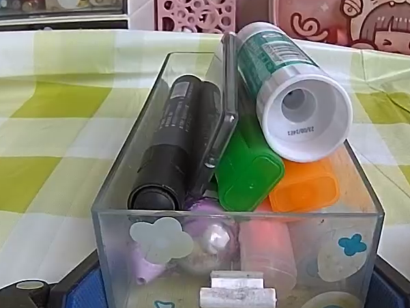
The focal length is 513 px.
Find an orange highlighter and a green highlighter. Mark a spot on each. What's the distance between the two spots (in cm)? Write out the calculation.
Orange highlighter: at (301, 186), depth ≈ 16.7 cm
Green highlighter: at (248, 169), depth ≈ 16.1 cm
Gap across the image ≈ 1.9 cm
Depth gap = 16.7 − 16.1 = 0.6 cm
Straight-line distance = √(gap across the image² + depth gap²) = √(1.9² + 0.6²) = 2.0 cm
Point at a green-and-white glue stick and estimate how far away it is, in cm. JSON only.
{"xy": [289, 87], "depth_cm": 15.6}
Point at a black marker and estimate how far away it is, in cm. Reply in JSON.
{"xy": [172, 149], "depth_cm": 17.1}
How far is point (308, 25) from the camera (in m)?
0.414
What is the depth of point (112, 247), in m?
0.127
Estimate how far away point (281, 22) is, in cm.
41.5
